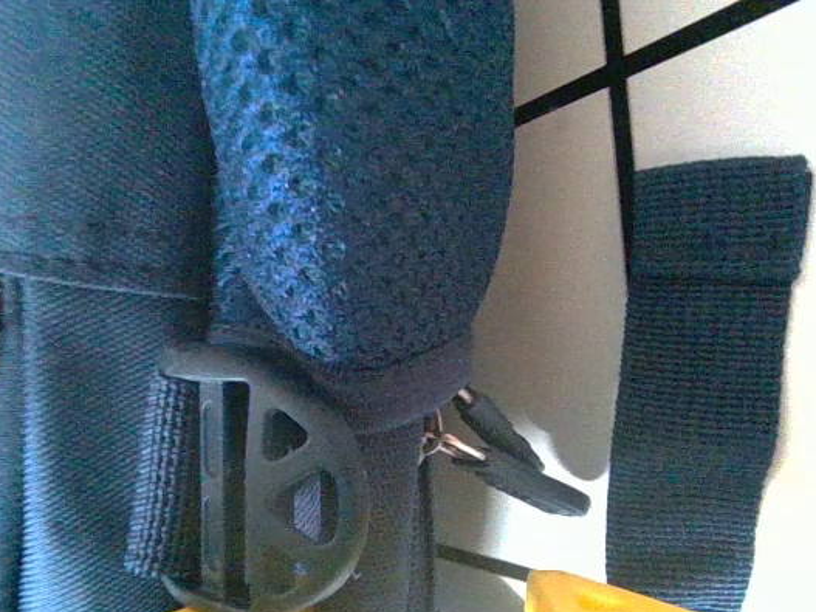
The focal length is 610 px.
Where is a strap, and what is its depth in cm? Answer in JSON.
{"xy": [720, 225], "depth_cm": 9.8}
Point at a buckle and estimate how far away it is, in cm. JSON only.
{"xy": [276, 445], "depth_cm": 7.4}
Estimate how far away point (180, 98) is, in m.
0.08
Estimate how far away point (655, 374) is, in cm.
10.9
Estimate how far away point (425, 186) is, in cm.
7.3
